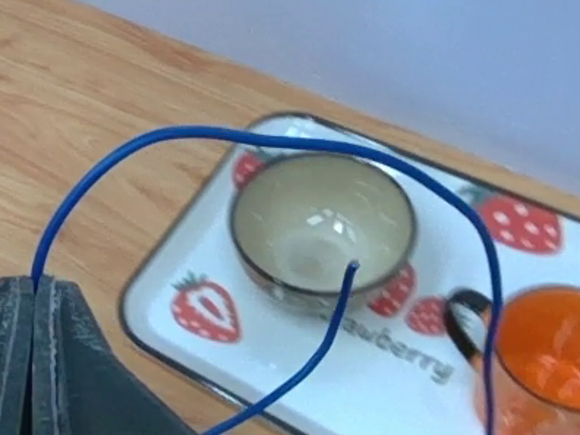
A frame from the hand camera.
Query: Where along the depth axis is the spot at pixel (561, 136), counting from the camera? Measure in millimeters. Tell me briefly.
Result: 782mm, roughly.
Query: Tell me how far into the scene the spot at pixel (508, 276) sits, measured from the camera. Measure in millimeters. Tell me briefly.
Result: The spot at pixel (508, 276) sits about 768mm away.
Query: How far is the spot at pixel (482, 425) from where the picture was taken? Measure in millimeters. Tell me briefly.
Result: It's about 695mm away.
